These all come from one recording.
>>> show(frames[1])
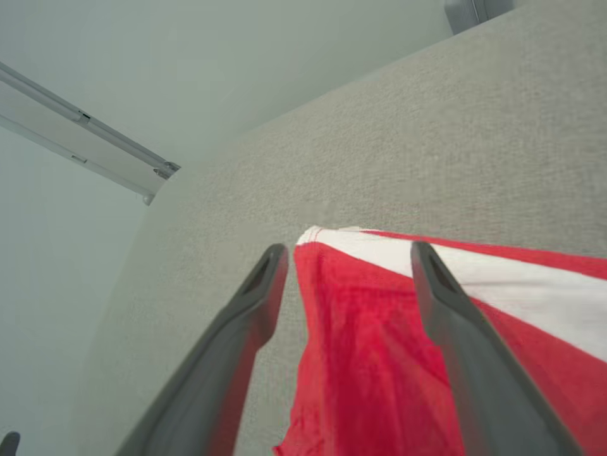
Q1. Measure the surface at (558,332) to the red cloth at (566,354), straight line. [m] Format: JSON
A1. {"result_m": 0.010}

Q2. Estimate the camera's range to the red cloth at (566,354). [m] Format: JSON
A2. {"result_m": 0.122}

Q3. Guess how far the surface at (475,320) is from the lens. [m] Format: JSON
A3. {"result_m": 0.071}

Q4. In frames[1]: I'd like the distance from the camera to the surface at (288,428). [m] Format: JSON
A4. {"result_m": 0.206}

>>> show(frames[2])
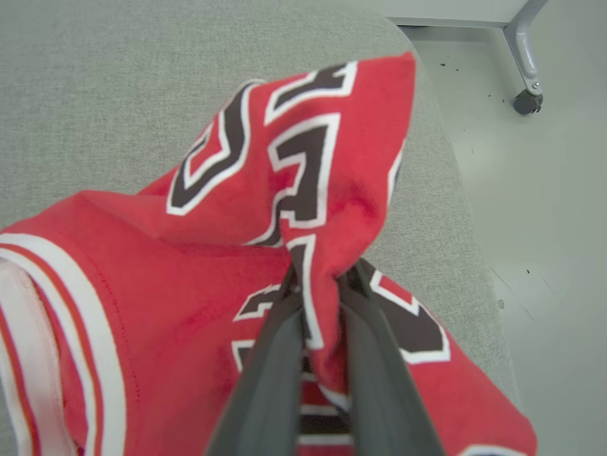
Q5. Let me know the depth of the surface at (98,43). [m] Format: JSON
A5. {"result_m": 0.229}

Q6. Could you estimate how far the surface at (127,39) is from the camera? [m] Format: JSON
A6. {"result_m": 0.234}

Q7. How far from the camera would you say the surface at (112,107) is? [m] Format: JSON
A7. {"result_m": 0.215}

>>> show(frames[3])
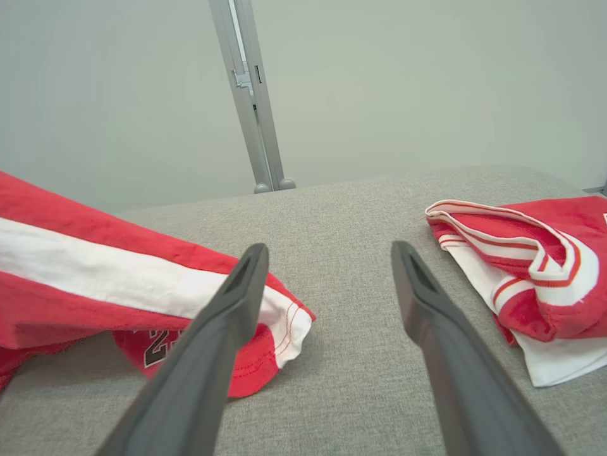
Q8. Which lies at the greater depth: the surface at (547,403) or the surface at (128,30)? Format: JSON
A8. {"result": "surface at (128,30)"}

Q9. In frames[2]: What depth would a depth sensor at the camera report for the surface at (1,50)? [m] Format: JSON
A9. {"result_m": 0.214}

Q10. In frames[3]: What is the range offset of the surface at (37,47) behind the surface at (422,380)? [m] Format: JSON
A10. {"result_m": 0.393}

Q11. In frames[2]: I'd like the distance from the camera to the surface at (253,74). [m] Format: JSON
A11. {"result_m": 0.248}

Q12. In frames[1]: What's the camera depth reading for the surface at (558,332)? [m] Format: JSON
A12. {"result_m": 0.129}

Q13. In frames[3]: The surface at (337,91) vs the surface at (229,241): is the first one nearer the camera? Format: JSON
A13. {"result": false}

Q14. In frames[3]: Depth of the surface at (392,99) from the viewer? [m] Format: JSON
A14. {"result_m": 0.673}

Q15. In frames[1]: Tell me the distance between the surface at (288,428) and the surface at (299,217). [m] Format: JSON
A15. {"result_m": 0.165}

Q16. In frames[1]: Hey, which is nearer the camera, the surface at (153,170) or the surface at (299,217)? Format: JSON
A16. {"result": "surface at (299,217)"}

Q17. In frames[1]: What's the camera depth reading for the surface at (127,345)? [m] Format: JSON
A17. {"result_m": 0.416}

